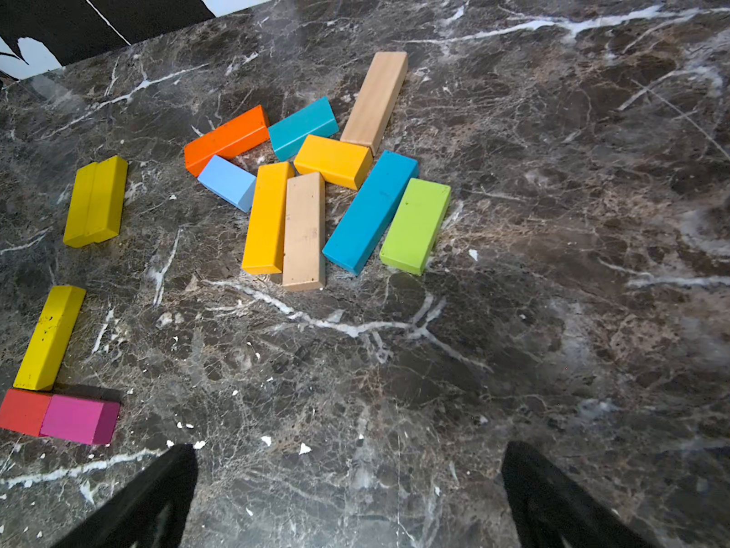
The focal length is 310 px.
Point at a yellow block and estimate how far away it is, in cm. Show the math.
Position in the image: (37, 373)
Opposite edges: (34, 332), (67, 345)
Span in the image = sqrt((67 - 34)**2 + (345 - 332)**2) = 35 px
Physical span ~ 3.3 cm
Distance from the camera = focal length * physical span / span in the image = 310 * 3.3 / 35 = 29.2 cm
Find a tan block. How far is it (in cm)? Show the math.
Position in the image: (305, 191)
Opposite edges: (304, 175), (304, 290)
Span in the image = 290 - 175 = 115 px
Physical span ~ 9.1 cm
Distance from the camera = focal length * physical span / span in the image = 310 * 9.1 / 115 = 24.5 cm
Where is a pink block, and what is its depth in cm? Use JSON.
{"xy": [80, 421], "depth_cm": 24.1}
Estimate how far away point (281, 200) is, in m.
0.253
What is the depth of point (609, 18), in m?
0.234
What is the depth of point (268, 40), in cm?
35.1
